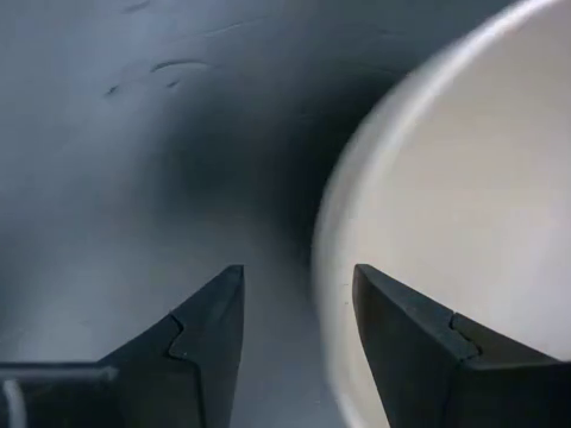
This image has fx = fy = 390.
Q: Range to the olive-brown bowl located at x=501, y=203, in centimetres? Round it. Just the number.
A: 18
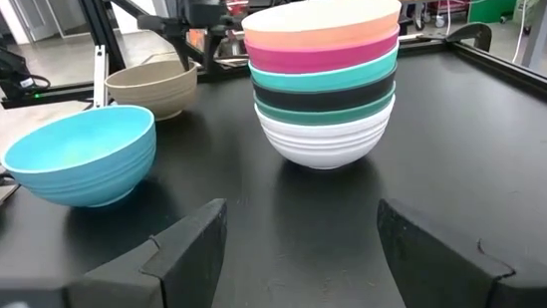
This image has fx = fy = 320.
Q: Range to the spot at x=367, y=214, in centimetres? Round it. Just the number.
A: 30
